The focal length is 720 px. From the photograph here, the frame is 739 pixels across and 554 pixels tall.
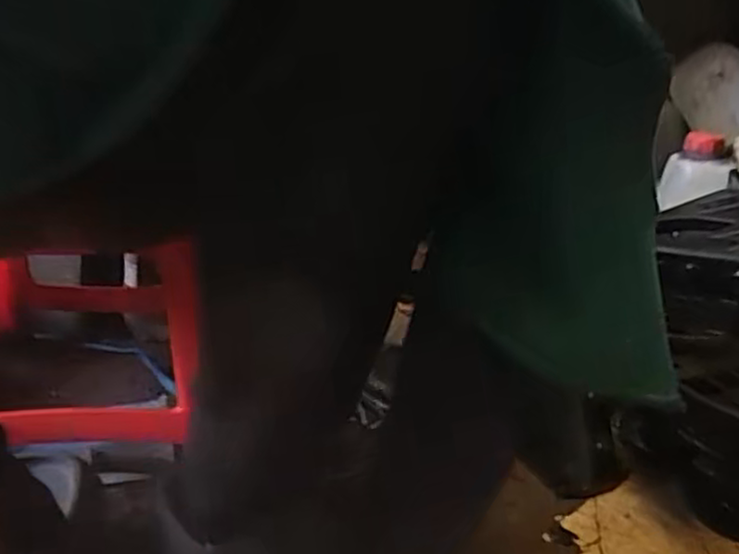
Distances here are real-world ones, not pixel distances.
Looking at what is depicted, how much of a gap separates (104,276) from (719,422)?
0.670 meters

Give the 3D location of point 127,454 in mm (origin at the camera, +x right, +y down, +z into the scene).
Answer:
(-210, 157, 632)

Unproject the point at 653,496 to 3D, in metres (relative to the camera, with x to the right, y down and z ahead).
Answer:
(0.273, 0.211, 0.653)

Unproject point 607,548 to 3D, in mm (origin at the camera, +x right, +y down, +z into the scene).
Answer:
(203, 232, 576)

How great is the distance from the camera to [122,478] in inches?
23.07

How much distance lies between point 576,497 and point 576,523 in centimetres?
2.9

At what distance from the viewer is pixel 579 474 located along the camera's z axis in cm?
62.7

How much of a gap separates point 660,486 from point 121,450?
0.499 meters

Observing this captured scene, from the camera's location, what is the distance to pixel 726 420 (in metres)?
0.574

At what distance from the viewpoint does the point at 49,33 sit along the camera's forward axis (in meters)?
0.225

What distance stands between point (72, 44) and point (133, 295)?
0.662 m

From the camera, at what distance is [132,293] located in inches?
33.77

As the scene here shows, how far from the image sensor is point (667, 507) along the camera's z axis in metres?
0.637

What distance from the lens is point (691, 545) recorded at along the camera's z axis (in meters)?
0.588

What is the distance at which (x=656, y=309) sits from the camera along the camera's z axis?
26.9 cm

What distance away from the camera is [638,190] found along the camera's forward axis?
0.261 metres
